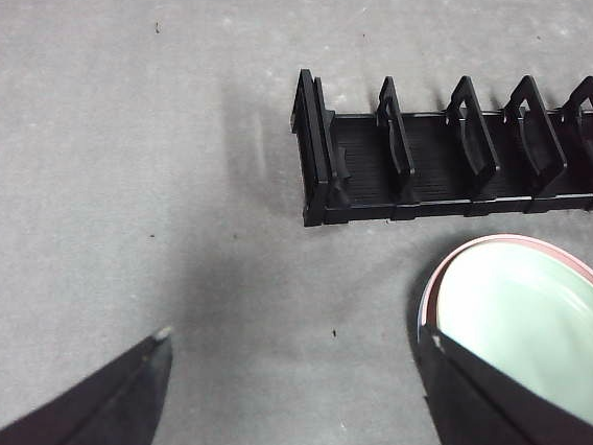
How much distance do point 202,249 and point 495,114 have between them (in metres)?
0.34

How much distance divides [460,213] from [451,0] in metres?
0.30

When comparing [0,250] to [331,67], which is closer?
[0,250]

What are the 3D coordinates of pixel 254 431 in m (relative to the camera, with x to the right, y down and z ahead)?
(-0.032, 0.160, 0.361)

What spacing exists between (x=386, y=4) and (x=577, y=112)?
0.25 metres

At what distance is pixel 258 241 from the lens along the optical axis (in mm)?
428

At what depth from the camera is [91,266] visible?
1.312 ft

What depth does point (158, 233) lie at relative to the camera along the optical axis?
42.0 centimetres

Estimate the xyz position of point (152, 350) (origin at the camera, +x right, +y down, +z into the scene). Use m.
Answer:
(-0.033, 0.029, 0.108)

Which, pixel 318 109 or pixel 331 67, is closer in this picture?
pixel 318 109

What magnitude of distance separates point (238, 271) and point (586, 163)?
14.23 inches

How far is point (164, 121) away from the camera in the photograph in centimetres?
47.1

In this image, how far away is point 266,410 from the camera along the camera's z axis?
0.37 m

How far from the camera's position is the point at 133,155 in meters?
0.45

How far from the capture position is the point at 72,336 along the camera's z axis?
37.4 cm

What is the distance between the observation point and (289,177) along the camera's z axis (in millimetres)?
461

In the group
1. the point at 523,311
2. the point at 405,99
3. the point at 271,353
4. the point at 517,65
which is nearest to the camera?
the point at 271,353

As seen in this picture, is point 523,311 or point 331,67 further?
point 331,67

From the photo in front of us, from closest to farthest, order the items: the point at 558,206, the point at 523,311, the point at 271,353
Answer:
the point at 271,353, the point at 523,311, the point at 558,206

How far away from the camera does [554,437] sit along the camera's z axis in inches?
2.87

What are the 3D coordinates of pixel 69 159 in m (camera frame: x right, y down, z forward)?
(-0.210, -0.058, 0.441)

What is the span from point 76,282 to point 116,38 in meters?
0.27

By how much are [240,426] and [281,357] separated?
0.06 metres
